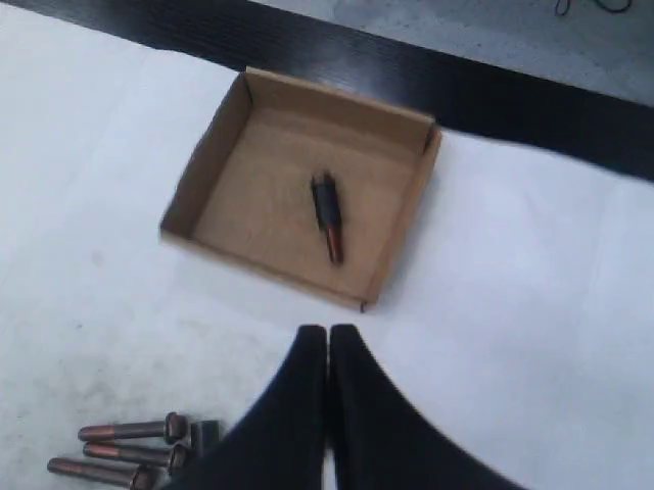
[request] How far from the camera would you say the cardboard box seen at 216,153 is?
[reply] The depth is 386 mm.
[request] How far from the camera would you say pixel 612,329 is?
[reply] The depth is 348 mm.
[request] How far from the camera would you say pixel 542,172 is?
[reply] The depth is 383 mm.
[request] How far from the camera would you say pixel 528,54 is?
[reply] The depth is 1211 mm.
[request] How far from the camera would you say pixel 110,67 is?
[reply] The depth is 437 mm.
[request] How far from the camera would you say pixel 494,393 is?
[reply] The depth is 342 mm.
